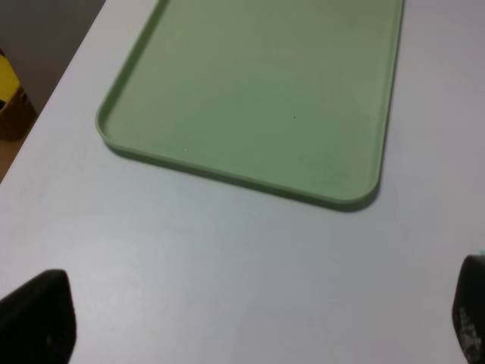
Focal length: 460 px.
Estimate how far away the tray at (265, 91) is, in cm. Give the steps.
Actual span ≈ 27.0 cm
Edges: (121, 70), (389, 107)
Apparent span = √((389 − 121)² + (107 − 70)²) = 271 px
Distance from the camera = focal length × actual span ÷ apparent span = 460 × 27.0 ÷ 271 = 45.8 cm
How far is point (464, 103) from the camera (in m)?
0.466
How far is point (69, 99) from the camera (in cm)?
46.4
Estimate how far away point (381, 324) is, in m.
0.351
